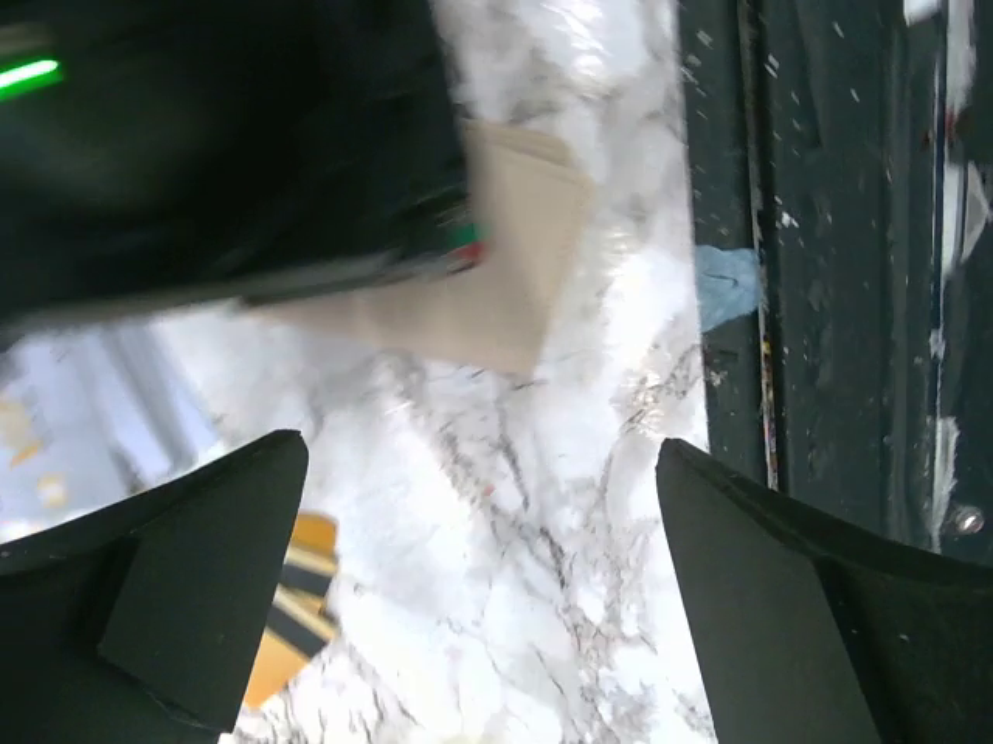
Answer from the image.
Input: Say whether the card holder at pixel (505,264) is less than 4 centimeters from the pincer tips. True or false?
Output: False
